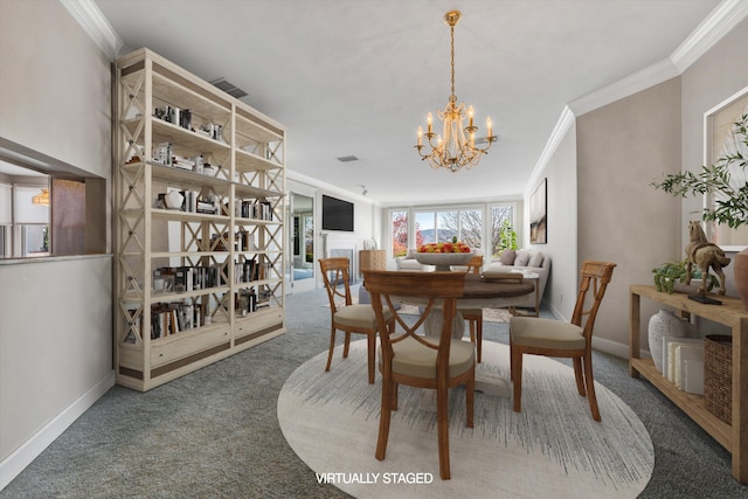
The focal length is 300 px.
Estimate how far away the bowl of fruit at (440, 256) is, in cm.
202.0
